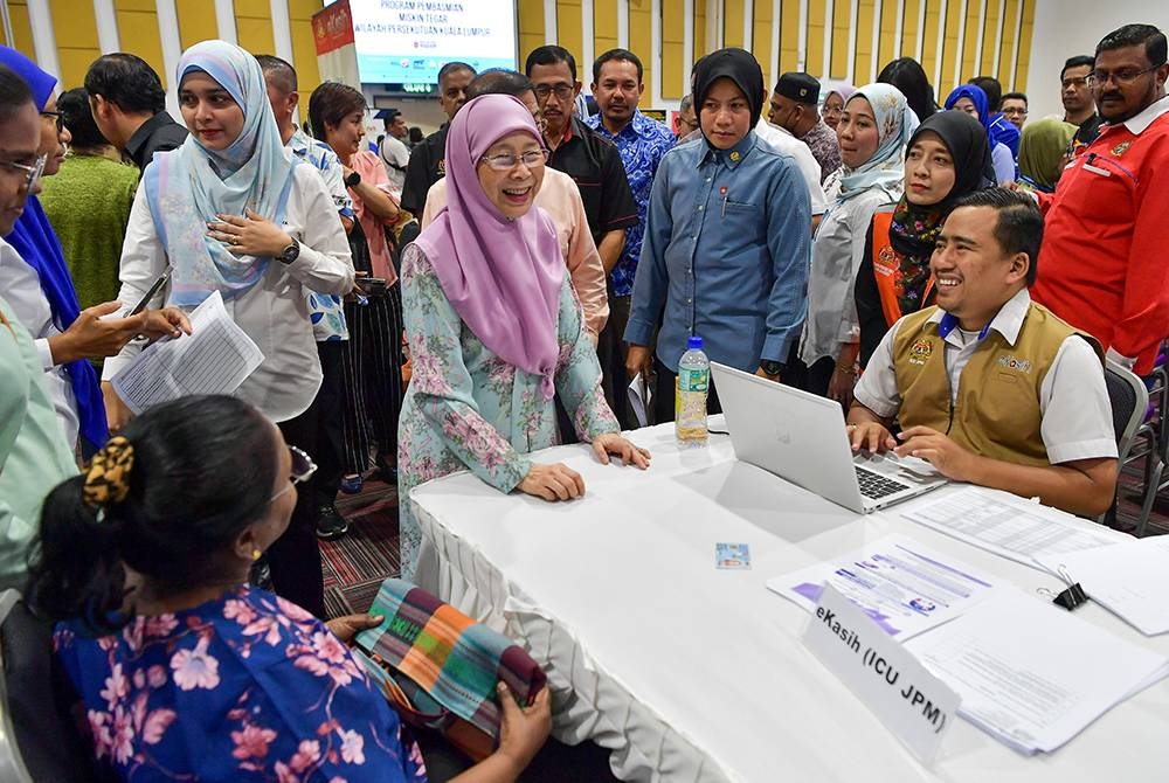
please estimate depth for the dark trousers at (301, 532)
Answer: 6.8 feet
Tell me how far it is between the checkered cloth bag at (444, 665) and the spot at (1141, 621).
Answer: 2.8 feet
Identify whichever of the silver laptop at (811, 444) and the white paper at (891, 584) lies farther from the camera.
Answer: The silver laptop
the spot at (1141, 621) or the woman's eyeglasses at (516, 159) nearer to camera
Answer: The spot at (1141, 621)
